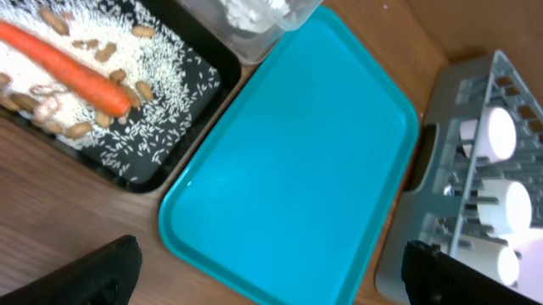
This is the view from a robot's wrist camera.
| the black tray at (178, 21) vs the carrot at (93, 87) gripper proximity | the carrot |
